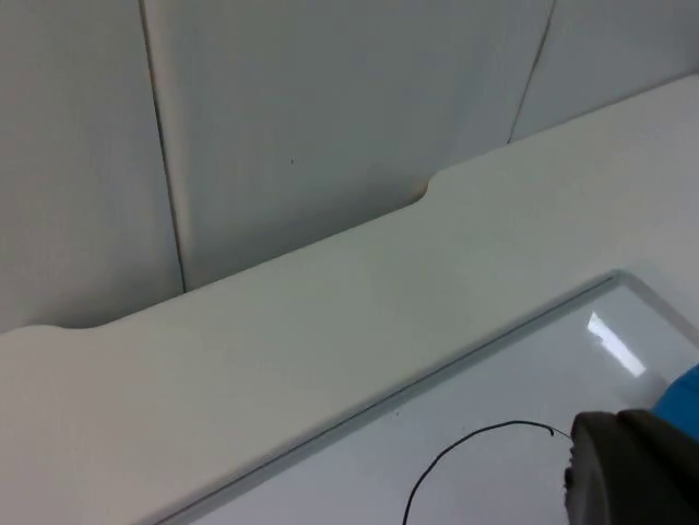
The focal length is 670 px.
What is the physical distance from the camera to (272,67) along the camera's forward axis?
0.512 meters

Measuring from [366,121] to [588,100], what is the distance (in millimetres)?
349

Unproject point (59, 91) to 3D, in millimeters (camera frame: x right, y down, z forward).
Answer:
(-186, -116, 428)

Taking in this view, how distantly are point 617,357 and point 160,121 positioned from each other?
1.355ft

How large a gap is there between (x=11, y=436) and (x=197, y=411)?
12.7 cm

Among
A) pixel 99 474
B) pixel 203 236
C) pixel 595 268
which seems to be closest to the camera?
pixel 99 474

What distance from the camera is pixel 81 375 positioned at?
514 mm

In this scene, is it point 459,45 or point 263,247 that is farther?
point 263,247

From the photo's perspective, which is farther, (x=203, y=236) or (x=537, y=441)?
(x=203, y=236)

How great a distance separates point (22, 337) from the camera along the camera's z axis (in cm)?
53.4

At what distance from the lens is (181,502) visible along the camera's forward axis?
0.452 metres

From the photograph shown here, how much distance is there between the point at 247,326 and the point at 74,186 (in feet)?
0.563

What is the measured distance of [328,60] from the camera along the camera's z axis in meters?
0.540

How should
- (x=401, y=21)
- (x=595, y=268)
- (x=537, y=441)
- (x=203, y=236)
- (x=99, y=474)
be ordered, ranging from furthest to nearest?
(x=595, y=268) > (x=203, y=236) > (x=401, y=21) > (x=537, y=441) > (x=99, y=474)

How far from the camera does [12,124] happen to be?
42.6cm

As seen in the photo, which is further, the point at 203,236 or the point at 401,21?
the point at 203,236

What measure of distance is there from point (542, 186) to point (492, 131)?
84 mm

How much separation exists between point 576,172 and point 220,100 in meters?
0.427

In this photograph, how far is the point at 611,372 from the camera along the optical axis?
1.828ft

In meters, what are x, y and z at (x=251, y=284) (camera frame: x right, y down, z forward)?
(-0.090, 0.009, 0.593)

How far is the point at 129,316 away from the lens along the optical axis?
0.558m

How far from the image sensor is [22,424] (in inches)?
19.01

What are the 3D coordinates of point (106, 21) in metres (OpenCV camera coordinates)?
(-0.151, -0.155, 0.415)
